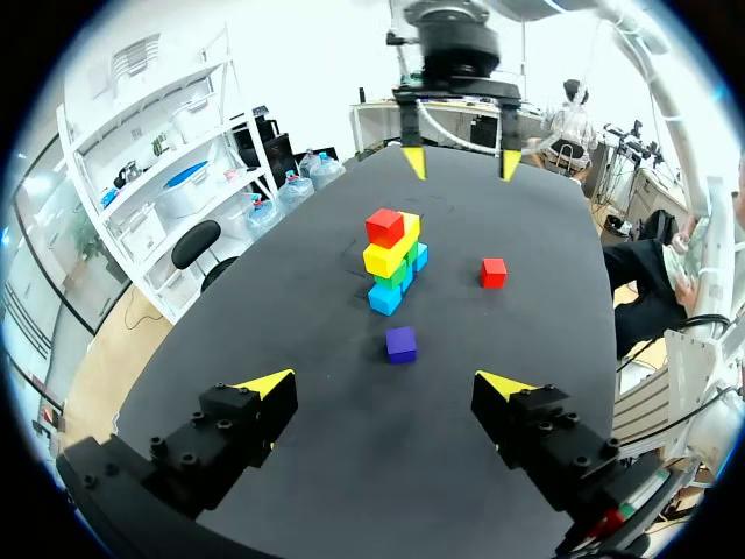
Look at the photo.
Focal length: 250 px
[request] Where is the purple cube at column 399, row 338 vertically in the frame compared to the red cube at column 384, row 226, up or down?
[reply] Down.
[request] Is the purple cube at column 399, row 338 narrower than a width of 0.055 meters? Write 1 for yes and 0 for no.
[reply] 1
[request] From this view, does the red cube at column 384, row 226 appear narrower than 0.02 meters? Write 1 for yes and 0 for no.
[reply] 0
